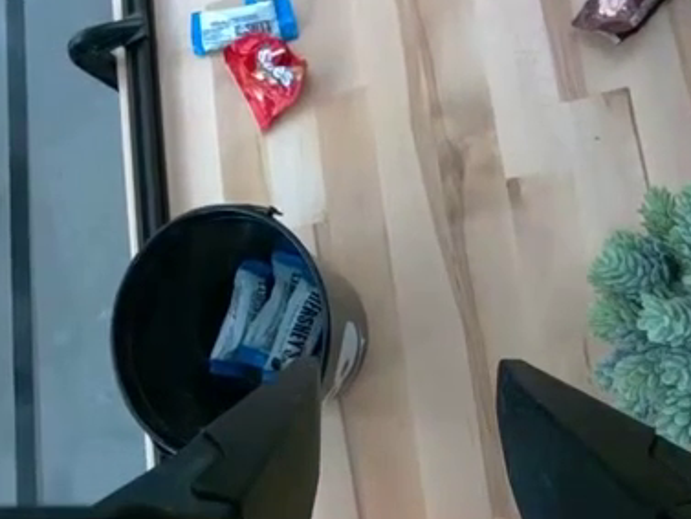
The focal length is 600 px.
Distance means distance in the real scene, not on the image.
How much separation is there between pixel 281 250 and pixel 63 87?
1.565 meters

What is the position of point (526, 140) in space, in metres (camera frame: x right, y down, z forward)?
(0.124, -0.081, 0.406)

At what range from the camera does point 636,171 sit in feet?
1.243

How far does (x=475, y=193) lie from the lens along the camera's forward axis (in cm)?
41.4

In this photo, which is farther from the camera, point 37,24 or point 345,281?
point 37,24

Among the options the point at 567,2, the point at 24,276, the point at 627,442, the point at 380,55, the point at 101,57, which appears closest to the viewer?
the point at 627,442

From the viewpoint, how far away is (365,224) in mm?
440

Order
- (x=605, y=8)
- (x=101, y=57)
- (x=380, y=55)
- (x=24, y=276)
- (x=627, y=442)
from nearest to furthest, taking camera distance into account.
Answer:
(x=627, y=442) → (x=605, y=8) → (x=380, y=55) → (x=101, y=57) → (x=24, y=276)

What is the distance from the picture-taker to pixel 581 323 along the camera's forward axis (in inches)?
14.90

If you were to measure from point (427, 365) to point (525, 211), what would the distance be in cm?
12.4

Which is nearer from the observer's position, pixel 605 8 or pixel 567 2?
pixel 605 8

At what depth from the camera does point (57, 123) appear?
1.701 m

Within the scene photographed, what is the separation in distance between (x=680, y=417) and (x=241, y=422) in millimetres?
242

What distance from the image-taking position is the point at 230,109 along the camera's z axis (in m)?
0.494

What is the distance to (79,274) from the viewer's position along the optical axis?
5.266 ft

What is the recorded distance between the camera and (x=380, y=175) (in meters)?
0.441

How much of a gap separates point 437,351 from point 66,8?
177.4 centimetres

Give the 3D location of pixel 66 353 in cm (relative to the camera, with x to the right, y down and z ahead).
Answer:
(-74.4, 25.1, 158.8)

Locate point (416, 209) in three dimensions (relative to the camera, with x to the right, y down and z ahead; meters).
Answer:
(0.052, -0.035, 0.428)

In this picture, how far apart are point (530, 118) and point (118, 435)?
1.405 meters

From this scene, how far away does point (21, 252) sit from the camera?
169.1 cm

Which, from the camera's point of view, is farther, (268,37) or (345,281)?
(268,37)

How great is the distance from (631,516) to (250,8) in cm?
47.8
